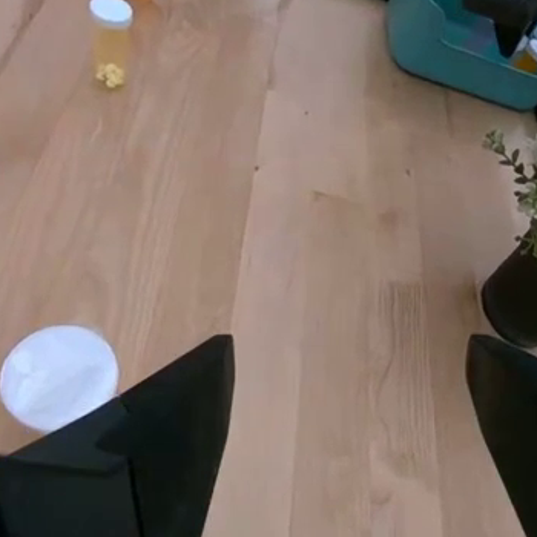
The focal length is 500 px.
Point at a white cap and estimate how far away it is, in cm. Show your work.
Pixel: (106, 14)
Edges: (91, 12), (132, 12)
Apparent size = 132 - 91 = 41 px
Physical size ≈ 2.6 cm
Depth = focal length × physical size / apparent size = 500 × 2.6 / 41 = 31.7 cm
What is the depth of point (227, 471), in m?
0.267
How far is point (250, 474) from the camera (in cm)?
27.0
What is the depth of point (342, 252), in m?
0.366
